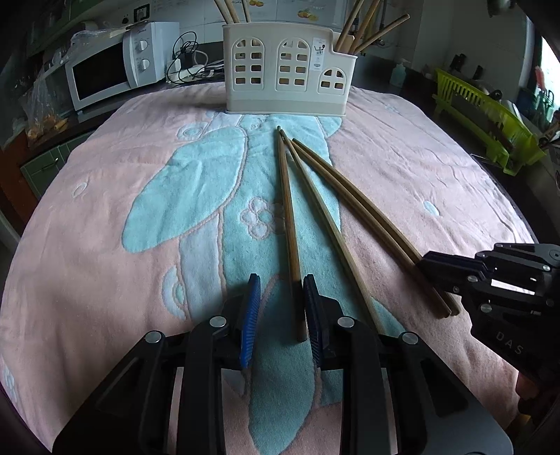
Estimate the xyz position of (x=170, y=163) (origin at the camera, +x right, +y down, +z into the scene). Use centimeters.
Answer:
(-11.9, -6.7, 20.0)

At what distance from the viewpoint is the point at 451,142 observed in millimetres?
330

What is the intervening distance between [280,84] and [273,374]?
325mm

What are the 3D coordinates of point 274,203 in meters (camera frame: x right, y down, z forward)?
(-0.007, -0.018, 0.174)

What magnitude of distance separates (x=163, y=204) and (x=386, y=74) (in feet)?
4.13

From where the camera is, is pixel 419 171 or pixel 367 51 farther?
pixel 367 51

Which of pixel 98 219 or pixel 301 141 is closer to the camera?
pixel 98 219

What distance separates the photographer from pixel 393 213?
177 millimetres

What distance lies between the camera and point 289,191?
0.18 m

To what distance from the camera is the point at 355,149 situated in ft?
0.79

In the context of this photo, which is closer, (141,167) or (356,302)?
(356,302)

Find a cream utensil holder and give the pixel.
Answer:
[288, 68]

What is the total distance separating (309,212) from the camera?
170 mm

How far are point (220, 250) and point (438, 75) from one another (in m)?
0.96

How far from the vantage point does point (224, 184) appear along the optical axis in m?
0.18

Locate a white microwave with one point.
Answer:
(108, 70)

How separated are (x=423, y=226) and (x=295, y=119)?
0.714 feet

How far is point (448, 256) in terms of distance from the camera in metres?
0.12

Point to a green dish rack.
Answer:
[486, 116]

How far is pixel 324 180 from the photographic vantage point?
0.644ft
